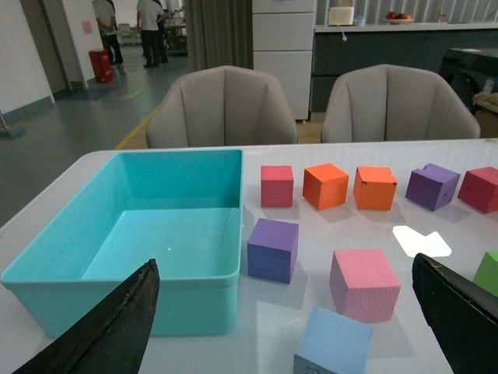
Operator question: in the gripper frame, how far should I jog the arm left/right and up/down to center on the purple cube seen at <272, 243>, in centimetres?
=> right 2.3 centimetres and down 19.0 centimetres
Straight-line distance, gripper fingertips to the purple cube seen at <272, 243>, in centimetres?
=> 30.5 centimetres
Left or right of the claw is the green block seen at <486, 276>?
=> right
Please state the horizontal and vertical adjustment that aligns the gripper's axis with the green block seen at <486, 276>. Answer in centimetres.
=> right 28.8 centimetres and down 21.3 centimetres
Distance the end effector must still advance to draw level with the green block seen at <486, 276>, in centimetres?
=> 20.1 centimetres
